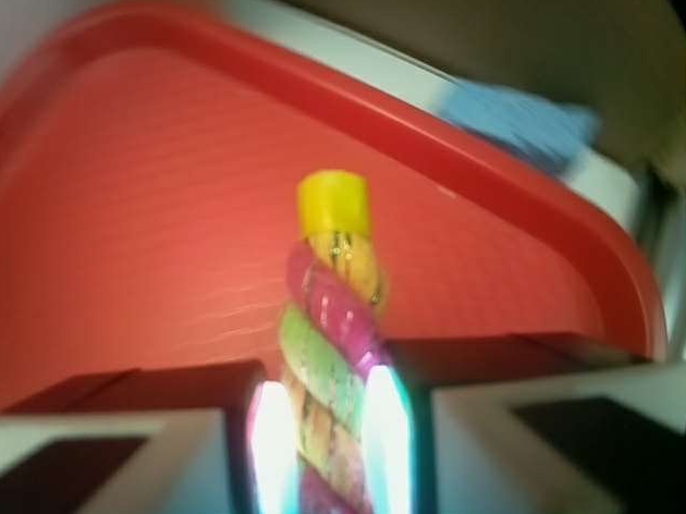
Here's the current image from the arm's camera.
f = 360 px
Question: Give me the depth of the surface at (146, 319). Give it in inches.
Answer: around 5.3 inches

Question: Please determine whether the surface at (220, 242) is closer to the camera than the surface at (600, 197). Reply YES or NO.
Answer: YES

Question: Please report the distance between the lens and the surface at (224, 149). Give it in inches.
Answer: around 6.1 inches

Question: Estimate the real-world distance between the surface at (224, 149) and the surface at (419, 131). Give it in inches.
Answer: around 3.3 inches

